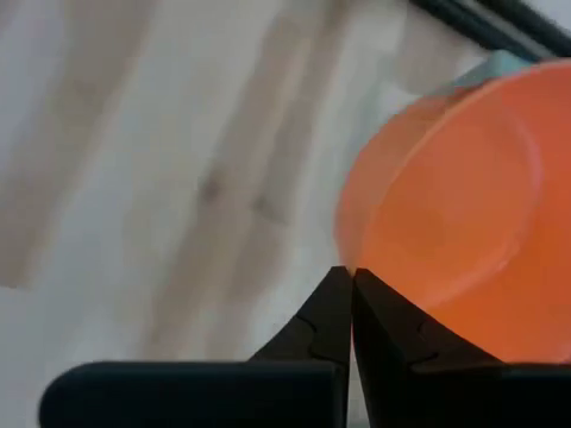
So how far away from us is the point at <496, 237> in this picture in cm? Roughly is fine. 15
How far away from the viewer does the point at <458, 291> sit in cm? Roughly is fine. 16
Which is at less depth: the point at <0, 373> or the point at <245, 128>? point at <0, 373>
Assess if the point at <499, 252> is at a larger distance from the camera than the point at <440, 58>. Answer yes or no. no
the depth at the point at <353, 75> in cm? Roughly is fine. 39
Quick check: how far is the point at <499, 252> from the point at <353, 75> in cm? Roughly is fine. 28
